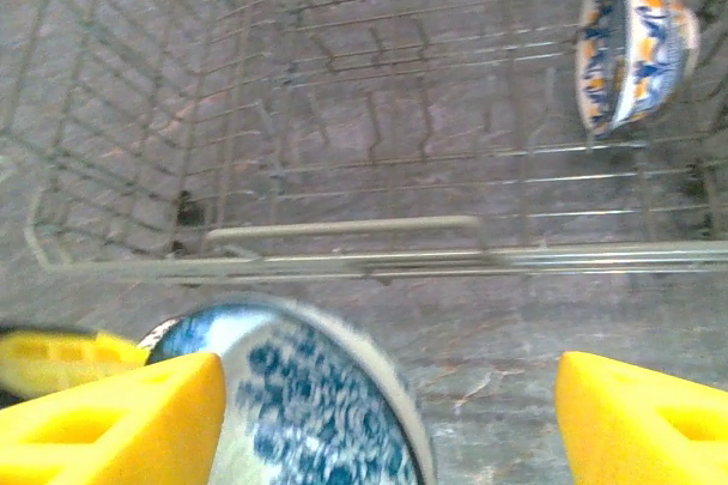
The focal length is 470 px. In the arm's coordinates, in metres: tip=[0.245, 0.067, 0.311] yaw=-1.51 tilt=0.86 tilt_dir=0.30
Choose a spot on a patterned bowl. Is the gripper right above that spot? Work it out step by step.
Patterned bowl: pixel (639, 35)
Going straight down, the gripper lands at: (491, 379)
Gap right in the image ~ 0.115 m
Gap up in the image ~ 0.193 m
Image right, in the arm's axes = (cos(yaw), sin(yaw)) = (cos(-1.51), sin(-1.51)) = (0.061, -0.998)
Image up, in the arm's axes = (-sin(yaw), cos(yaw)) = (0.998, 0.061)
Move = gap right * image right + gap up * image up = 0.115 * (0.061, -0.998) + 0.193 * (0.998, 0.061) = (0.200, -0.103) m
New position = tip + move = (0.245, 0.067) + (0.200, -0.103) = (0.445, -0.036) m
Length of the move = sqrt(0.200**2 + (-0.103)**2) = 0.225 m
Lined up (within 0.02 m)? 0.225 >= 0.02, so no
